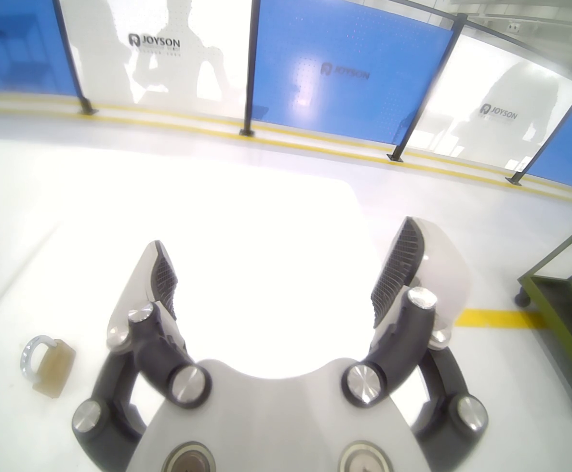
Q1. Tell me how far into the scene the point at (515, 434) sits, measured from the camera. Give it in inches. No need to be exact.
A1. About 30 in.

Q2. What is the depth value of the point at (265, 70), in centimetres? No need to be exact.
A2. About 175 cm.

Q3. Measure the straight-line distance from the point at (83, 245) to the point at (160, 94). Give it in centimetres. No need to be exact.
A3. About 213 cm.

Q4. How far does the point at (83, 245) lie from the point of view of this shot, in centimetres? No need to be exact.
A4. About 32 cm.

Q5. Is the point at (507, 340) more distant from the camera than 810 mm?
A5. Yep.

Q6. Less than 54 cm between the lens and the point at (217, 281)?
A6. Yep.

